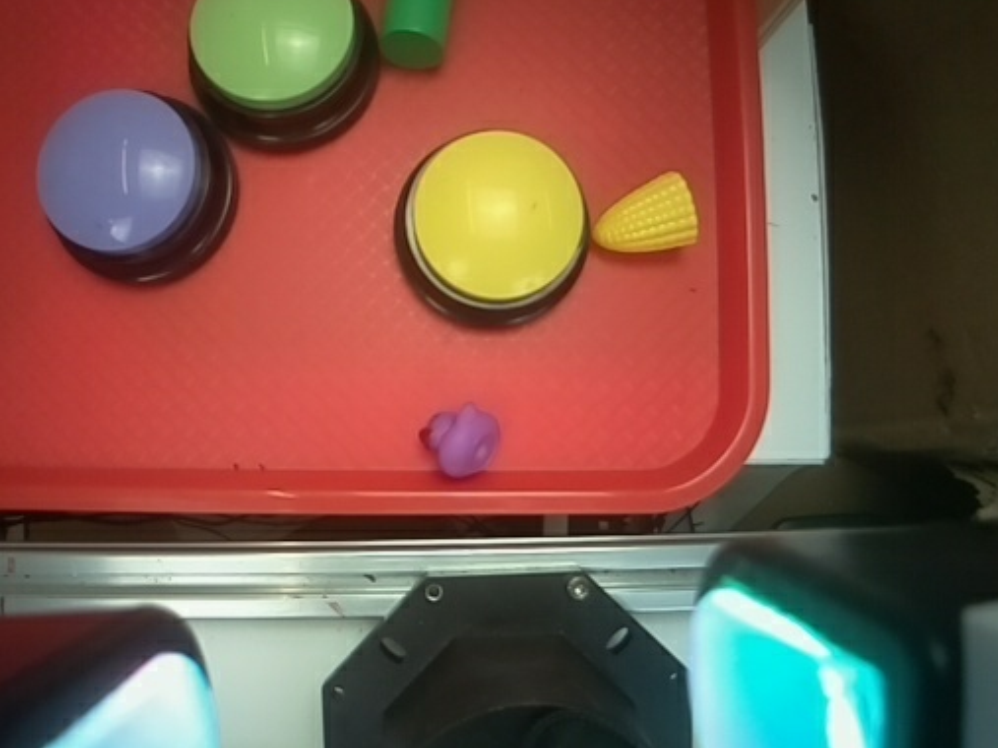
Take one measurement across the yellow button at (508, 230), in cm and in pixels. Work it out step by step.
Real size: about 7.5 cm
Opposite edges: (440, 151), (554, 284)
Size in pixels = sqrt((554 - 440)^2 + (284 - 151)^2) = 175 px
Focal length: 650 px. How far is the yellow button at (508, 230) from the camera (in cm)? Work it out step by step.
Distance = focal length * real size / size in pixels = 650 * 7.5 / 175 = 27.9 cm
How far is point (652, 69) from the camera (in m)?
0.314
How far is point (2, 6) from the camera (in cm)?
30.4
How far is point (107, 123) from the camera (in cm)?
26.8
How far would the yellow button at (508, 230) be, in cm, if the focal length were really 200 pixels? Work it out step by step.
Distance = focal length * real size / size in pixels = 200 * 7.5 / 175 = 8.6 cm
